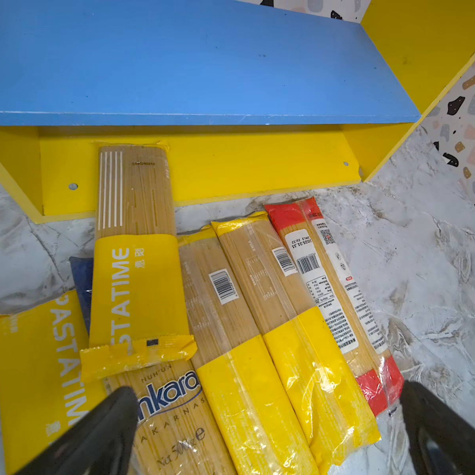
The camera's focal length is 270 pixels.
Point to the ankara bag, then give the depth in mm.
(171, 411), 249 millimeters
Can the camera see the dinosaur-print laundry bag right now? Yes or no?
No.
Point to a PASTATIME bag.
(138, 267)
